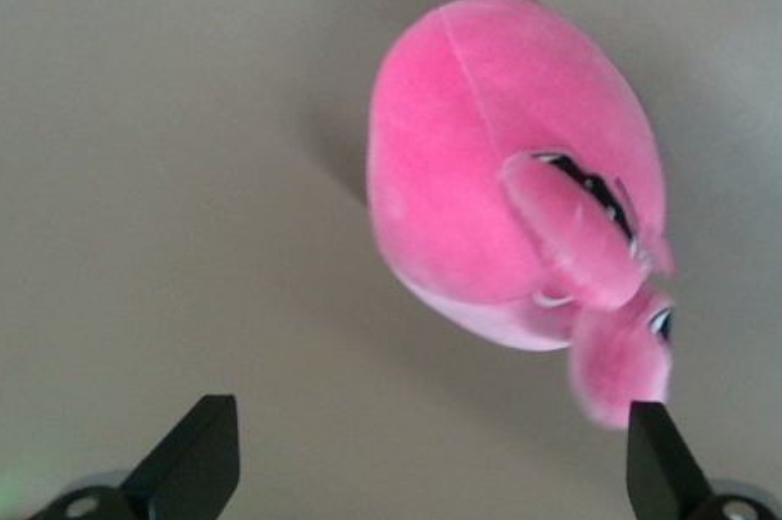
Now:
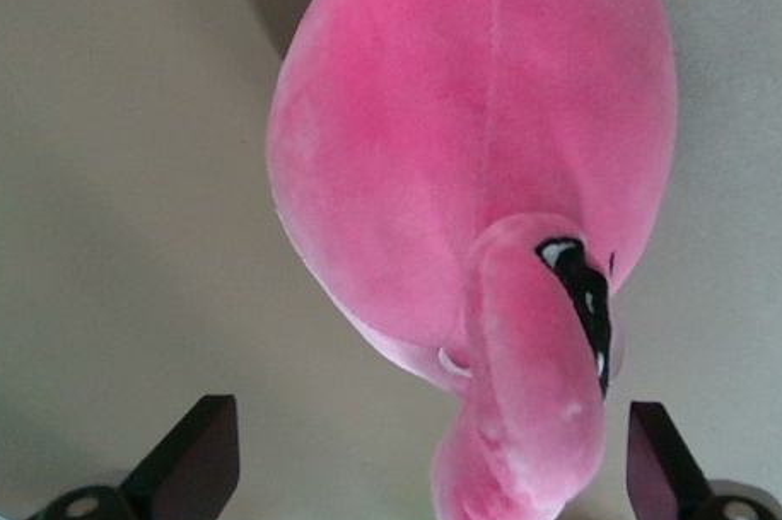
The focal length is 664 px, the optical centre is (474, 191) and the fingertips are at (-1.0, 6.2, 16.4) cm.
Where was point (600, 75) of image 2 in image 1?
[545, 74]
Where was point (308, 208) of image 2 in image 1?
[413, 243]
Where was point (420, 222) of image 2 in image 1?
[477, 204]
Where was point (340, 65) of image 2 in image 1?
[397, 151]
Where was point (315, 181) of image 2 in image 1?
[409, 225]
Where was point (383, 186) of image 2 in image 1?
[447, 198]
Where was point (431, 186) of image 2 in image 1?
[472, 179]
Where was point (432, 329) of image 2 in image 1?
[521, 278]
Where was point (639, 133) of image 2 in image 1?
[590, 97]
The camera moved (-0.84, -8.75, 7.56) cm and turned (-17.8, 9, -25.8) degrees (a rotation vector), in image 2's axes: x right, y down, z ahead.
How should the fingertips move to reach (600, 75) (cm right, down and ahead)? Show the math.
Match in image 1: (545, 74)
Lens distortion: small
Without the rotation = (545, 74) rotated by (17.8, -9, 25.8) degrees = (542, -124)
Disparity in y = -124 - 75 = -199 px
Pixels from centre = -124 - 191 = -315 px
Depth = (focal length * move down - pixels from centre * move ahead) / disparity = (664 * (-8.75) - (-315) * 7.56) / (-199) = (-5810 - (-2381.4)) / (-199) = -3428.6 / (-199) = 17.2 cm
Right of the camera = (x - centre x) * depth / focal length = (600 - 474) * 17.2 / 664 = 3.3 cm
Down from the camera = (y - centre y) * depth / focal length = (75 - 191) * 17.2 / 664 = -3.0 cm
From the fingertips = (right, down, depth) - fingertips = (3.3, -3.0, 17.2) - (-1.0, 6.2, 16.4) = (4.3, -9.2, 0.8) cm
Between the fingers? no
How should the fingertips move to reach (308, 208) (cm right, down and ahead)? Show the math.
Match in image 1: (413, 243)
Lens distortion: small
Without the rotation = (413, 243) rotated by (17.8, -9, 25.8) degrees = (335, -20)
Disparity in y = -20 - 208 = -228 px
Pixels from centre = -20 - 191 = -211 px
Depth = (focal length * move down - pixels from centre * move ahead) / disparity = (664 * (-8.75) - (-211) * 7.56) / (-228) = (-5810 - (-1595.16)) / (-228) = -4214.84 / (-228) = 18.5 cm
Right of the camera = (x - centre x) * depth / focal length = (308 - 474) * 18.5 / 664 = -4.6 cm
Down from the camera = (y - centre y) * depth / focal length = (208 - 191) * 18.5 / 664 = 0.5 cm
From the fingertips = (right, down, depth) - fingertips = (-4.6, 0.5, 18.5) - (-1.0, 6.2, 16.4) = (-3.6, -5.7, 2.1) cm
Between the fingers? no
